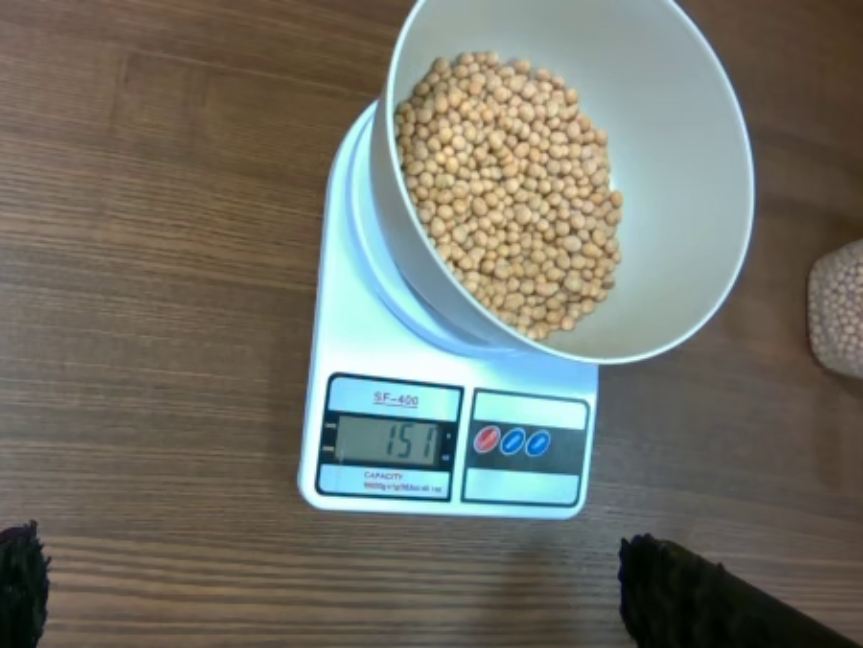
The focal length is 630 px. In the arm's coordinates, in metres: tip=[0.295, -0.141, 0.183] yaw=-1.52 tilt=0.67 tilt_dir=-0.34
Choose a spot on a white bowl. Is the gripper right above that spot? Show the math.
White bowl: at (626, 48)
Spot straight below the gripper: (220, 483)
Offset right in the image: about 0.161 m
Offset up in the image: about 0.194 m
Image right, in the arm's axes = (cos(yaw), sin(yaw)) = (cos(-1.52), sin(-1.52)) = (0.051, -0.999)
Image up, in the arm's axes = (-sin(yaw), cos(yaw)) = (0.999, 0.051)
Move = offset right * image right + offset up * image up = 0.161 * (0.051, -0.999) + 0.194 * (0.999, 0.051) = (0.202, -0.151) m
New position = tip + move = (0.295, -0.141) + (0.202, -0.151) = (0.497, -0.292) m
Distance to move = sqrt(0.202^2 + (-0.151)^2) = 0.252 m
Lined up (within 0.02 m)? 0.252 >= 0.02, so no
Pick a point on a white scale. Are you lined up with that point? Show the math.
White scale: at (447, 415)
Spot straight below the gripper: (220, 483)
Offset right in the image: about 0.103 m
Offset up in the image: about 0.033 m
Image right, in the arm's axes = (cos(yaw), sin(yaw)) = (cos(-1.52), sin(-1.52)) = (0.051, -0.999)
Image up, in the arm's axes = (-sin(yaw), cos(yaw)) = (0.999, 0.051)
Move = offset right * image right + offset up * image up = 0.103 * (0.051, -0.999) + 0.033 * (0.999, 0.051) = (0.038, -0.101) m
New position = tip + move = (0.295, -0.141) + (0.038, -0.101) = (0.333, -0.242) m
Distance to move = sqrt(0.038^2 + (-0.101)^2) = 0.108 m
Lined up (within 0.02 m)? 0.108 >= 0.02, so no
